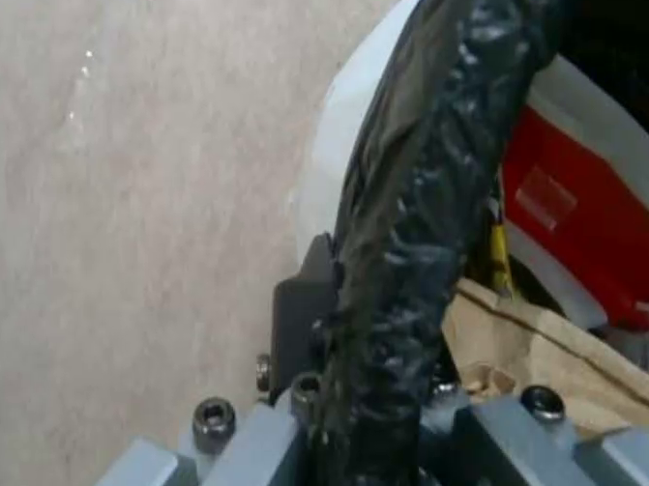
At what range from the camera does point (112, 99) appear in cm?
57.9

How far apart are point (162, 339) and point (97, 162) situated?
204mm

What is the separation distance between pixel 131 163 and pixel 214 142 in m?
0.100

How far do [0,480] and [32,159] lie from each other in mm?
291

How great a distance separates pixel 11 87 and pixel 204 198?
1.082 feet

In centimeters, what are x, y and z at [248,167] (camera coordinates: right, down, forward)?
(-8.6, -6.3, 52.1)

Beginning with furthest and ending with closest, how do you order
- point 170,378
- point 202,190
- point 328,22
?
point 328,22, point 202,190, point 170,378

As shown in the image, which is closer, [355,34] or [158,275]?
[158,275]

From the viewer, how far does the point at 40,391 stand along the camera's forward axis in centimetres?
42.9

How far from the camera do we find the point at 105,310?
46.0cm

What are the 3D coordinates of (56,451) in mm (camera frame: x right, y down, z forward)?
(-249, 145, 405)

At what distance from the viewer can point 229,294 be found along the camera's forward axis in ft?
1.509

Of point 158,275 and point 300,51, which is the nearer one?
point 158,275

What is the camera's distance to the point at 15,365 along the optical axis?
44.1cm

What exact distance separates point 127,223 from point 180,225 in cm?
6.2

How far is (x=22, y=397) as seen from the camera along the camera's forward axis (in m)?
0.427

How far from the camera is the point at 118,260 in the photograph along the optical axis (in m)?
0.483

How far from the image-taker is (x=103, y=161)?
0.537 m

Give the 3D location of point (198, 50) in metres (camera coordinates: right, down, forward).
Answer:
(-0.163, -0.186, 0.602)

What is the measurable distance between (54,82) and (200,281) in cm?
32.8

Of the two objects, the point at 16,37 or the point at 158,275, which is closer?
the point at 158,275

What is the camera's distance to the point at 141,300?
18.20 inches

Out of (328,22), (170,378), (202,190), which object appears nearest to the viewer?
(170,378)
